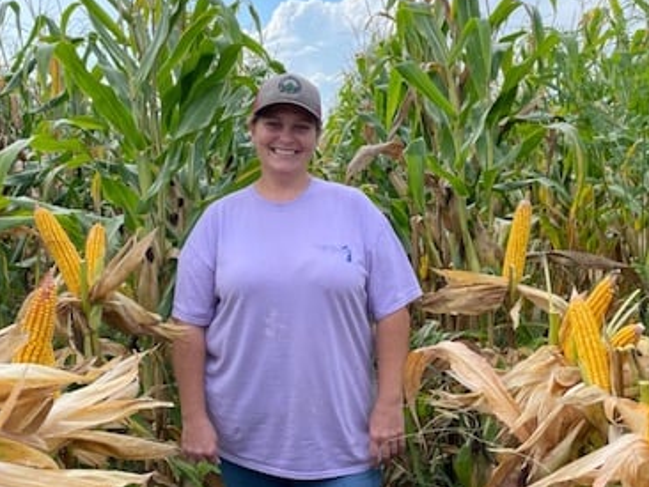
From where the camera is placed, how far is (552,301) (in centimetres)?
296

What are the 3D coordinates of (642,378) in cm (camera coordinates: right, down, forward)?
(88, 37, 253)

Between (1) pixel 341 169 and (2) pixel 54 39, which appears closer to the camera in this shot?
(2) pixel 54 39

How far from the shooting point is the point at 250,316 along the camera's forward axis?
10.9 ft

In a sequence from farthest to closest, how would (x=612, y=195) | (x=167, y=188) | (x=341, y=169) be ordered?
(x=341, y=169) > (x=612, y=195) > (x=167, y=188)

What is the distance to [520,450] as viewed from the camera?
2452 mm

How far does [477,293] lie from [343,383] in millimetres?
676

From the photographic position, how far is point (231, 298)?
3.35 meters

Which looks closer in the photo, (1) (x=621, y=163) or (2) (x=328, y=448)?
(2) (x=328, y=448)

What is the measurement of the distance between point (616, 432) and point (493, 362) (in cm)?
120

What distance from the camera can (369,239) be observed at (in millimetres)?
3412

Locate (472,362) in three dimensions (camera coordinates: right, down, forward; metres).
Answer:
(0.47, 0.38, 2.87)

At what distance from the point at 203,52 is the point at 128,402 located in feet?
5.99

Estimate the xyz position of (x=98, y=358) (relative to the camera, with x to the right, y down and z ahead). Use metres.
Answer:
(-0.83, 0.42, 3.24)

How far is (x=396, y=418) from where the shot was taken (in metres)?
3.39

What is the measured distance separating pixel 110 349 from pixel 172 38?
1.46 metres

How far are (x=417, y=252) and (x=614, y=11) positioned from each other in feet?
7.57

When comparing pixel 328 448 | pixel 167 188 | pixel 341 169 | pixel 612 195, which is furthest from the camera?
pixel 341 169

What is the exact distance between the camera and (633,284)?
468cm

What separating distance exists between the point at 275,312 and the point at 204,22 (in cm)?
125

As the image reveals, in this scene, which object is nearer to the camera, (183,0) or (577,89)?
(183,0)

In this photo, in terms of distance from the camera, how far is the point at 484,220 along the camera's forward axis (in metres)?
4.50

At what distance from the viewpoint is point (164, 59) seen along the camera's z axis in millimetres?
3749
